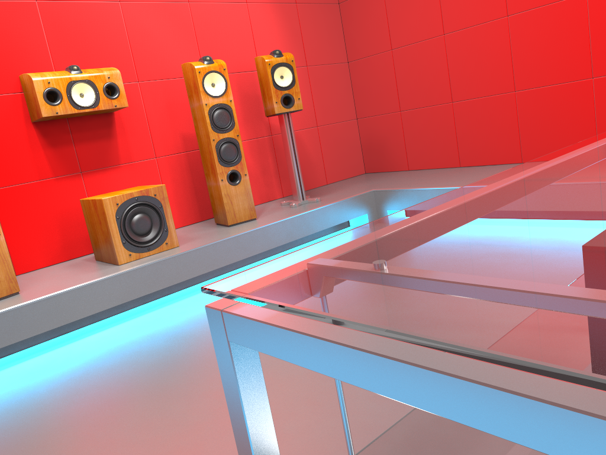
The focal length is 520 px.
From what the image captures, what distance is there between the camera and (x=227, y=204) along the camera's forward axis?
3.29 metres

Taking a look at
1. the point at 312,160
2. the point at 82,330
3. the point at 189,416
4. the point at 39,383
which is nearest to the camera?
the point at 189,416

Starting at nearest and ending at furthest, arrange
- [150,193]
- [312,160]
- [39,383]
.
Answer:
[39,383] → [150,193] → [312,160]

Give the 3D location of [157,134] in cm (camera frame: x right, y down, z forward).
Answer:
(-98, -62, 351)

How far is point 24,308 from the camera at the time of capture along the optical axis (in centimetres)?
230

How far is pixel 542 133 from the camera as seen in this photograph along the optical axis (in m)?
3.56

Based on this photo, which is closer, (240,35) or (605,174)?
(605,174)

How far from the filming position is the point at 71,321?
2433 mm

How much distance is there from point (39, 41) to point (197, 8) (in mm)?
1121

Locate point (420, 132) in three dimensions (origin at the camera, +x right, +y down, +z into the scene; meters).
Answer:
(0.96, -0.78, 4.29)

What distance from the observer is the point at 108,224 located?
8.89 feet

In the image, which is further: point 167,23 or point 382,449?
point 167,23

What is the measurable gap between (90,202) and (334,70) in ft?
8.39

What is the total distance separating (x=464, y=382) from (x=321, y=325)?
108 millimetres

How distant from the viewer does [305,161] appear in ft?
14.3

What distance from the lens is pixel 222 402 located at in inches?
64.7

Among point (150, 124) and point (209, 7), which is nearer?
point (150, 124)

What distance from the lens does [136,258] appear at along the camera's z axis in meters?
2.81

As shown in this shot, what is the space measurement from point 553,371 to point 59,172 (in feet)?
10.9

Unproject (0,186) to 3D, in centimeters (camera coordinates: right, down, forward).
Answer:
(-169, -23, 292)

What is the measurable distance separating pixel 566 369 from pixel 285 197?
4042 mm

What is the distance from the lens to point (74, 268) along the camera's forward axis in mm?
2892

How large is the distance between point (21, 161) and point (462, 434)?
10.2ft
